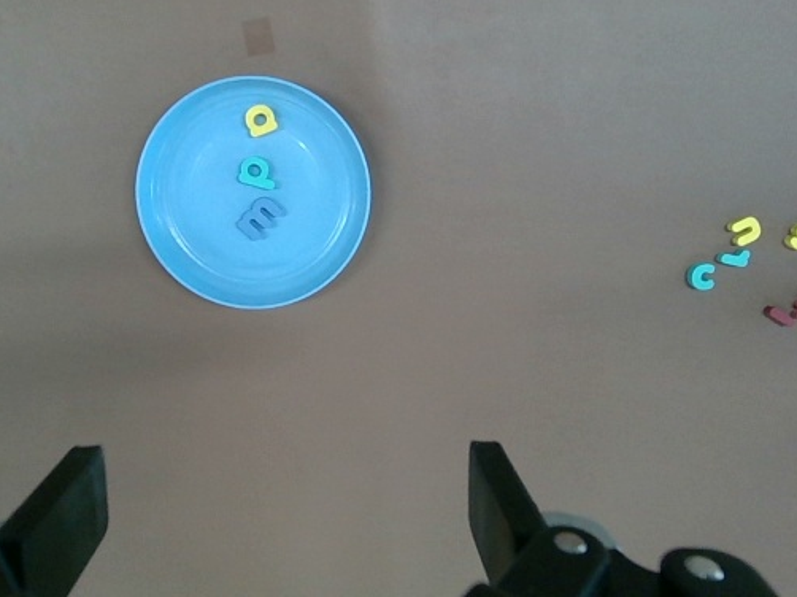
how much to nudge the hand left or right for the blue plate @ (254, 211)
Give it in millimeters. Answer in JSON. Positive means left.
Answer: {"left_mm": 55}
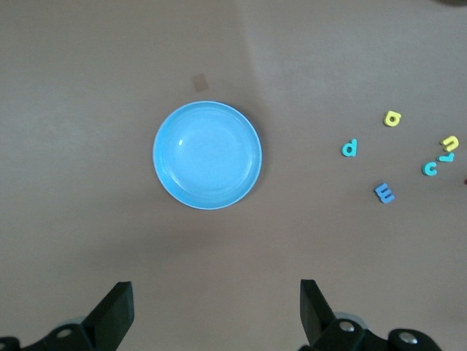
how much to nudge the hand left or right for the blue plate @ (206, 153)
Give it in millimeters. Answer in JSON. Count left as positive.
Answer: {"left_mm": 44}
